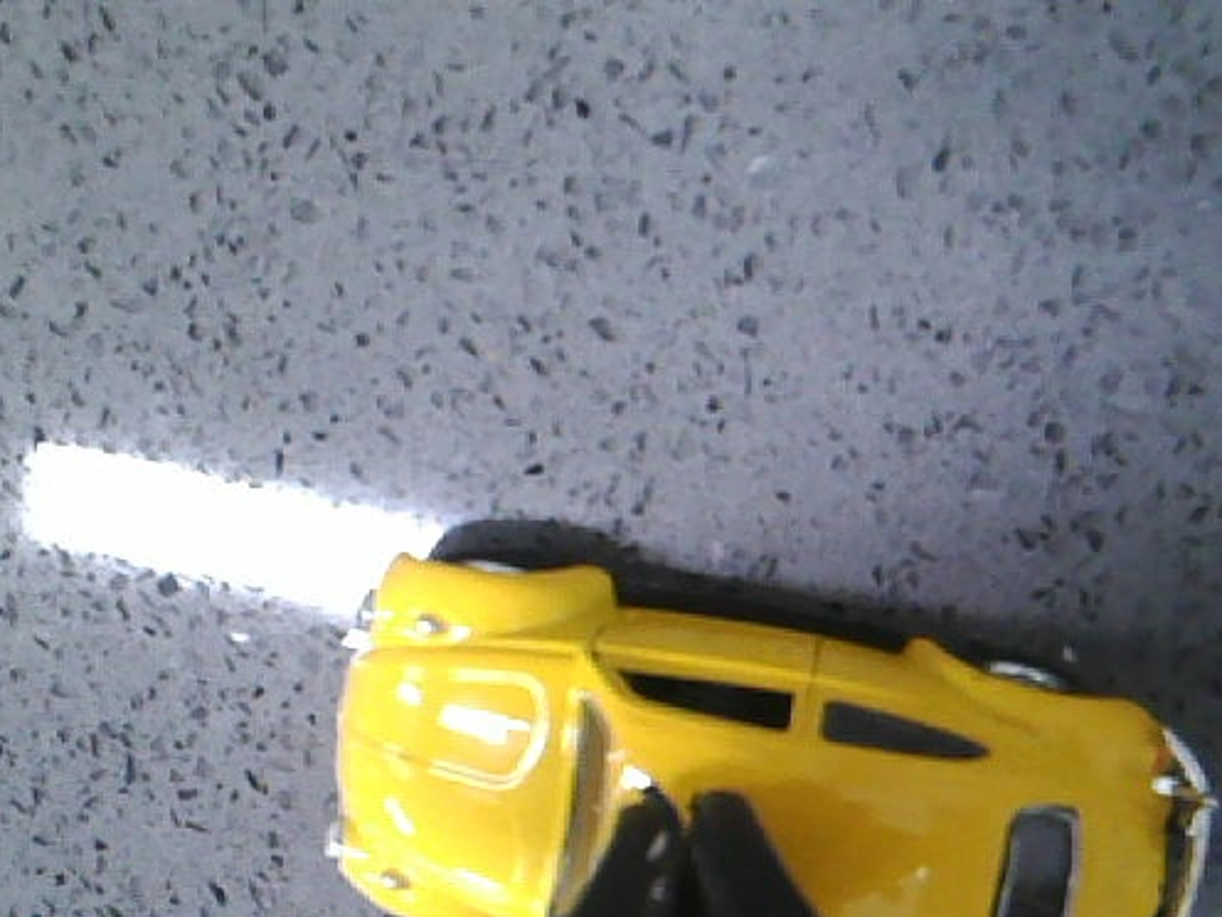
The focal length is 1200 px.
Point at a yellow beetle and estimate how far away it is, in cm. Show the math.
Position in the image: (994, 831)
Edges: (343, 703), (1192, 903)
Apparent span = sqrt((1192 - 343)**2 + (903 - 703)**2) = 872 px
Actual span ~ 9.9 cm
Depth = focal length * actual span / apparent span = 1200 * 9.9 / 872 = 13.6 cm
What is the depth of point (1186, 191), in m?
0.144
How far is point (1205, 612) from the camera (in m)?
0.152
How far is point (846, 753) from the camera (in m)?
0.128
